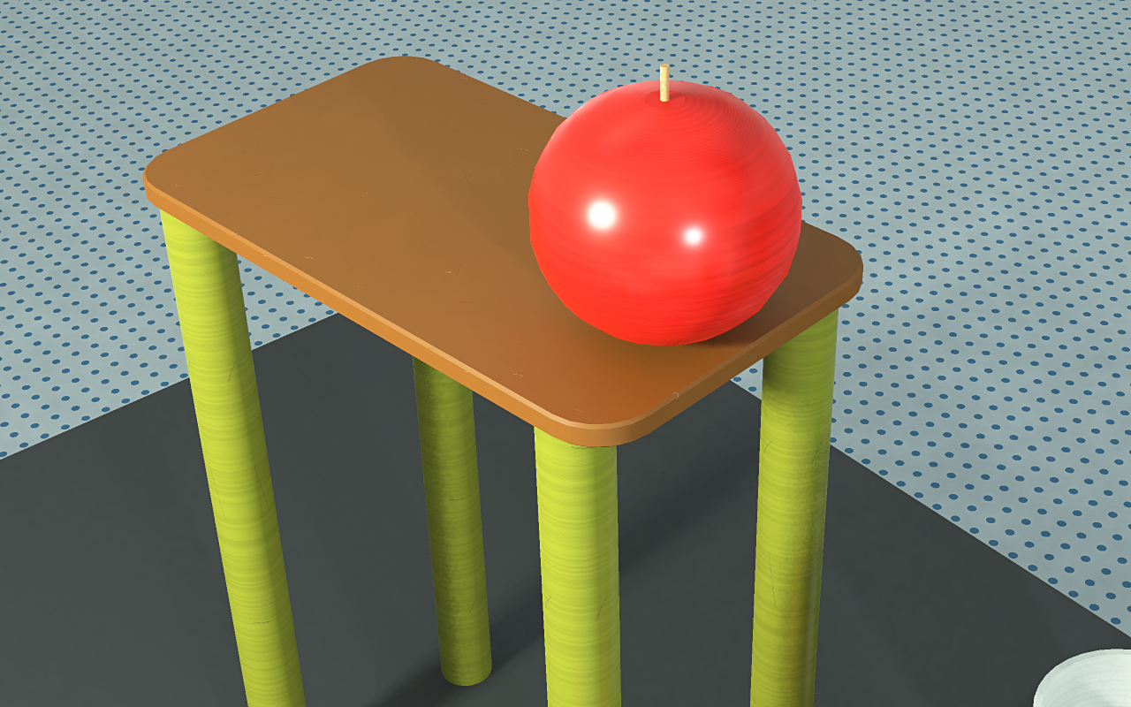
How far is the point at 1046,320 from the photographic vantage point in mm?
2301

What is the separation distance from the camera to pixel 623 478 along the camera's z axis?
976mm

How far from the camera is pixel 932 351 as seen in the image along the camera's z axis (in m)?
2.254

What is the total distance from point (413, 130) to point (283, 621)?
0.693 ft

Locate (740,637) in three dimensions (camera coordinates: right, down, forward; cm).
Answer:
(8.2, 13.3, 87.5)

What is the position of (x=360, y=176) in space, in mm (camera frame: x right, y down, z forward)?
(-69, -60, 629)

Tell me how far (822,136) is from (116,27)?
3.943ft

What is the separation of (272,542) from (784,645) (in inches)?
7.88

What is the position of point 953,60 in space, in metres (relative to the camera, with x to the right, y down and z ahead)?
(0.603, -0.455, 2.897)

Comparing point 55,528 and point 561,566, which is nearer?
point 561,566

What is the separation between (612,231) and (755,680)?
0.247 metres

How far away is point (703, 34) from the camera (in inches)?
118.09

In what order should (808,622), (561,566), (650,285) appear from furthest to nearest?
(808,622) > (561,566) > (650,285)

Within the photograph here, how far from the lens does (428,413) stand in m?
0.768

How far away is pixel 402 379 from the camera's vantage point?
1055 millimetres

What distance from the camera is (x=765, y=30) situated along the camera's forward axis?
118.35 inches

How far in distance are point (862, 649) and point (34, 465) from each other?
0.450 metres

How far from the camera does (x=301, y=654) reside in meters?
0.875

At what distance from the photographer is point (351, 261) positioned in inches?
23.03

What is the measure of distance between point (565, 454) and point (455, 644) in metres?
0.337

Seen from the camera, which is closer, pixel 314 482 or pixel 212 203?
pixel 212 203

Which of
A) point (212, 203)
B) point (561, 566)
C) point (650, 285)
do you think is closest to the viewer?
point (650, 285)

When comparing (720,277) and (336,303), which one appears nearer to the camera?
(720,277)
